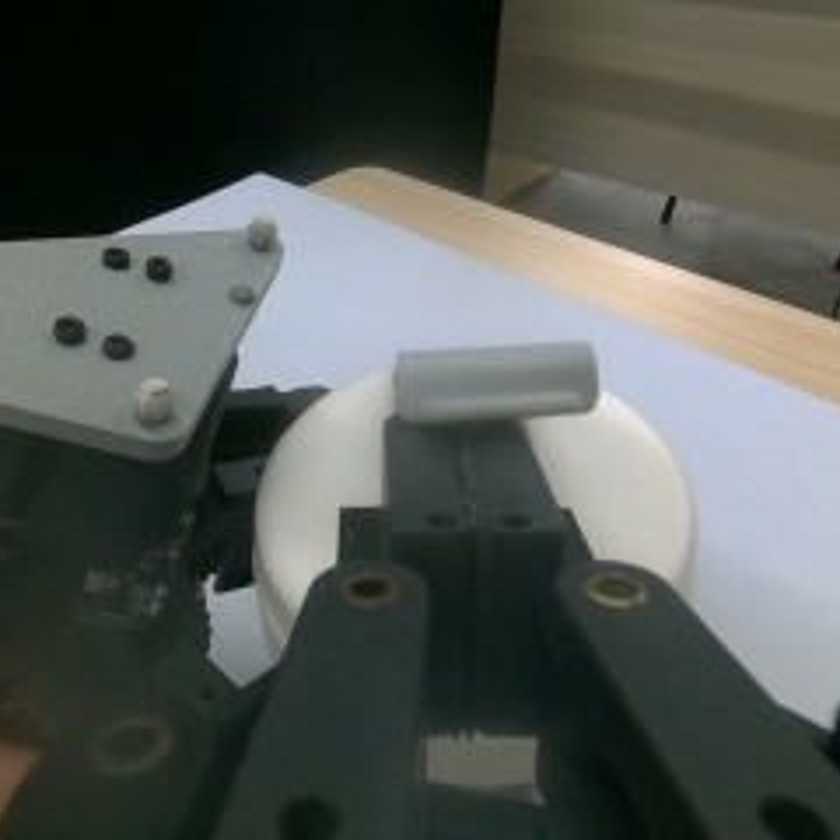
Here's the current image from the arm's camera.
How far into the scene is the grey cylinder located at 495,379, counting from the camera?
99 millimeters

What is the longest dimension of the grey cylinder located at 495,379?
27 millimeters

